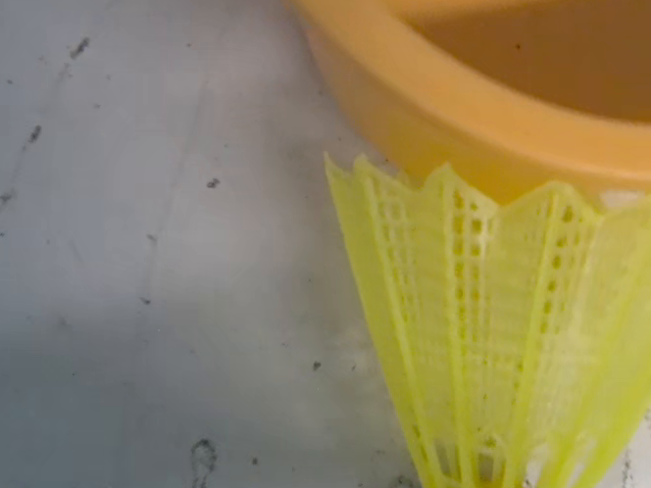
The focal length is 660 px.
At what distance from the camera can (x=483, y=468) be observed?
102 millimetres

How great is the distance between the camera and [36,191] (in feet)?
0.44

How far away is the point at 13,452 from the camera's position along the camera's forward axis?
0.13m

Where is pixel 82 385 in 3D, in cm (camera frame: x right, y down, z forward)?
(-4.2, 2.5, 13.0)

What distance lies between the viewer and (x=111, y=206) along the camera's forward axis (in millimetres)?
134

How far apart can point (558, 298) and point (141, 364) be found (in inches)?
3.05

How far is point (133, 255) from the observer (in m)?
0.13

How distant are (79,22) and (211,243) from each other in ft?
0.15

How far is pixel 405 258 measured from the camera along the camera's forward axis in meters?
0.10

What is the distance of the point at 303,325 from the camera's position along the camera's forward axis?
128 mm

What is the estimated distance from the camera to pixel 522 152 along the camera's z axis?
7.1 cm

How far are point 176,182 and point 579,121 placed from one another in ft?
0.28

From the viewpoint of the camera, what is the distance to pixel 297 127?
13.3cm

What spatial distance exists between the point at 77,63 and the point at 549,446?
108 millimetres

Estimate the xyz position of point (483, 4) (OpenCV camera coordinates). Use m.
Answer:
(0.032, -0.044, 0.129)

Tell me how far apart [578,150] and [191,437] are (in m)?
0.09

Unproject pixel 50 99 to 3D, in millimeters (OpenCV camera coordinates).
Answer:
(-49, -24, 137)

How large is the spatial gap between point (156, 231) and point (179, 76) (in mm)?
28
